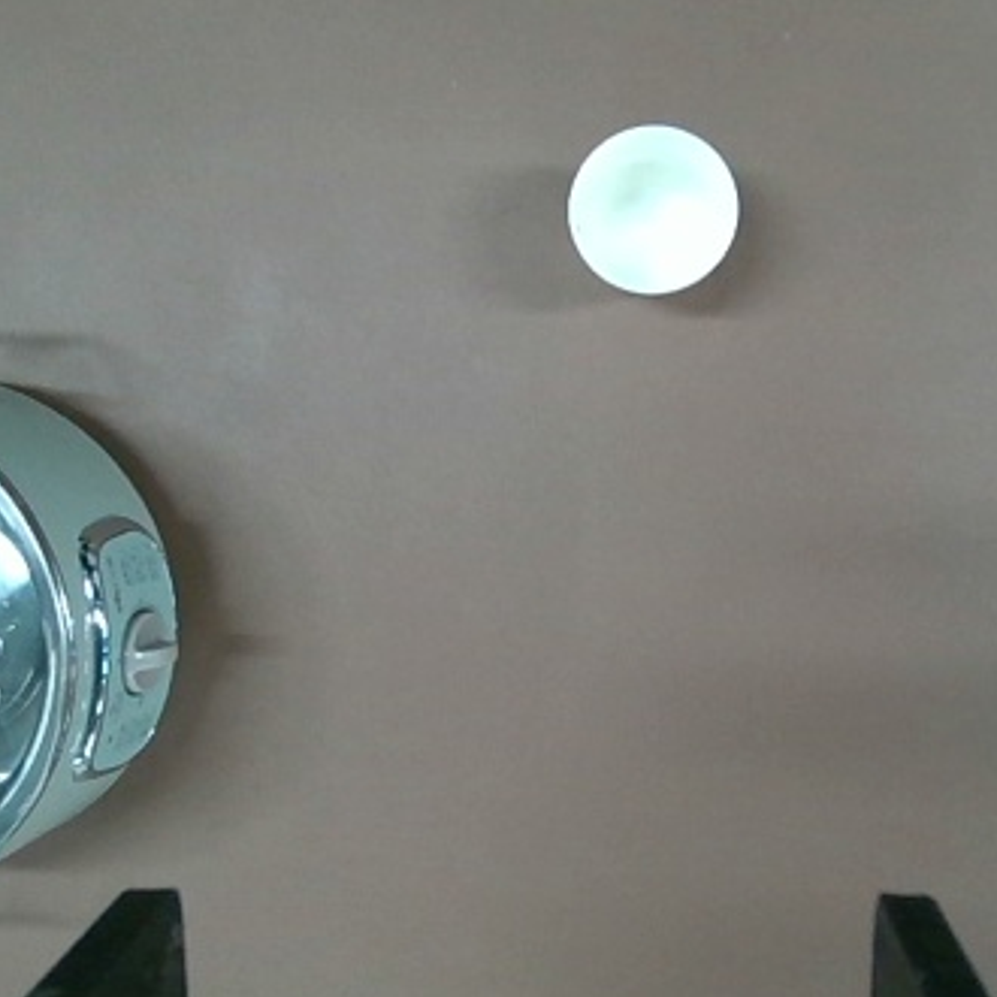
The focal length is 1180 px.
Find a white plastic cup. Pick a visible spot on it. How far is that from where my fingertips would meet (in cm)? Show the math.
Where the fingertips would meet: pixel (528, 957), depth ≈ 16.4 cm
White plastic cup: pixel (657, 200), depth ≈ 57.7 cm
Forward = object depth − fingertip depth = 57.7 − 16.4 = 41.3 cm
Right of the fingertips ≈ 3.8 cm
Down from the fingertips ≈ -21.7 cm
Distance = √(forward² + right² + down²) = √(41.3² + 3.8² + (-21.7)²) = 46.8 cm
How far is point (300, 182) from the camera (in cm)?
62.1
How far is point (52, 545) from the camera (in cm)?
51.2
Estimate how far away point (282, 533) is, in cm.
63.3
